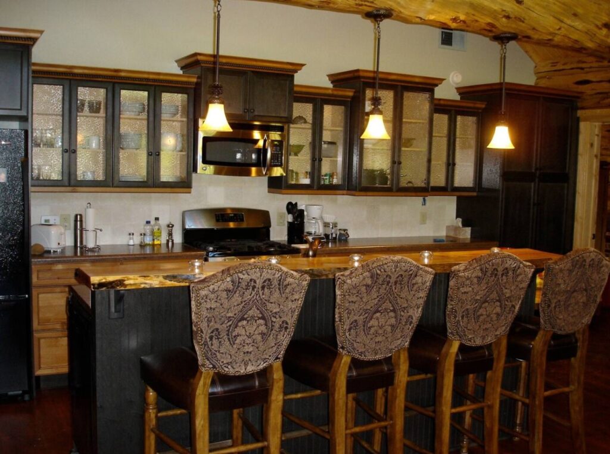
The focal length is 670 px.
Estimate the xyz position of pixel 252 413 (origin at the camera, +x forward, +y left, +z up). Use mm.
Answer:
(3156, 247, -884)

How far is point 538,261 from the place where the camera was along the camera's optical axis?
3.55m

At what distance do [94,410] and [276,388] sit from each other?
87 cm

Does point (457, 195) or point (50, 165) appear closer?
point (50, 165)

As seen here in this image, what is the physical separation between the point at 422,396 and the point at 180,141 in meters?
2.70

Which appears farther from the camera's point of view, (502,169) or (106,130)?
(502,169)

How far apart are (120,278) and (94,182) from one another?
2303mm

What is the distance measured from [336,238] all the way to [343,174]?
1.99 feet

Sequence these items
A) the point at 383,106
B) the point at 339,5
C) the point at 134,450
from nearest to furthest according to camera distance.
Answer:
the point at 134,450, the point at 339,5, the point at 383,106

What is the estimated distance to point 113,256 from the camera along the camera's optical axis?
4.64 meters

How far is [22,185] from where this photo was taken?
420 cm

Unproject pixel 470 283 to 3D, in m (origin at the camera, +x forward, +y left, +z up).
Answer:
(2.88, -0.71, -0.24)

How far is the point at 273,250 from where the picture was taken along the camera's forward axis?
5203 millimetres

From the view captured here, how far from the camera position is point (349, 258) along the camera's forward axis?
3.35m

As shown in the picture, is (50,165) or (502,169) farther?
(502,169)

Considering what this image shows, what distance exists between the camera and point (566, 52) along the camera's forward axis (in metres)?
6.69

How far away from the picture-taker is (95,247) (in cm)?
491

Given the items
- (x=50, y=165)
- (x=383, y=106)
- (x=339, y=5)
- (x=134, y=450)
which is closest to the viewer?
(x=134, y=450)

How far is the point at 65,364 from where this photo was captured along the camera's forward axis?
4.53 m

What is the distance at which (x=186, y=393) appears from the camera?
2463 millimetres

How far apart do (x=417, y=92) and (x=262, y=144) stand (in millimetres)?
1557

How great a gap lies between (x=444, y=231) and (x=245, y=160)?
2.38 metres

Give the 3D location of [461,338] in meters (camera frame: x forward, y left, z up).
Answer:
(2.95, -0.70, -0.49)
